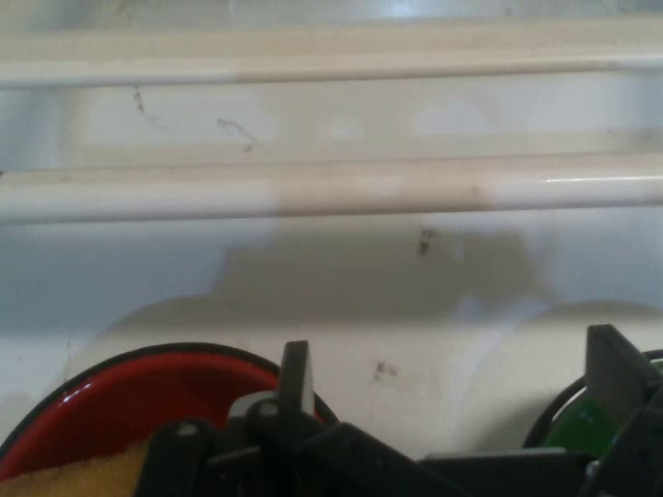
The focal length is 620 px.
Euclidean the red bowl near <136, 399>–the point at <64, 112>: 0.195 meters
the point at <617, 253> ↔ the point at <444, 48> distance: 0.185 meters
